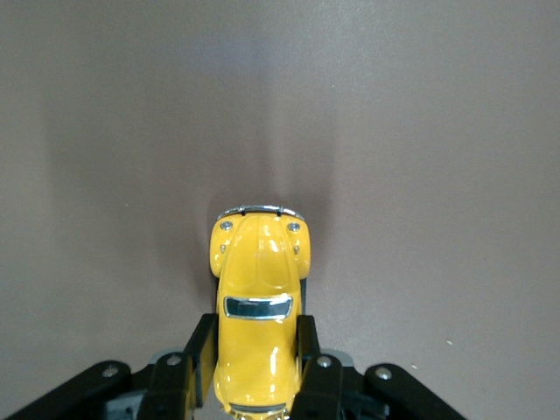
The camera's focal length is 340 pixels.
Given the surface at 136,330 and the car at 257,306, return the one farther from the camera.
The surface at 136,330
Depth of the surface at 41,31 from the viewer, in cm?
15.2cm
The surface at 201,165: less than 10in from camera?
Yes
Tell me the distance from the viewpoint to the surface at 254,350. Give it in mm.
139mm
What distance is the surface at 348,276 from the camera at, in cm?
17.4cm
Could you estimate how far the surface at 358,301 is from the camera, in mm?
176mm
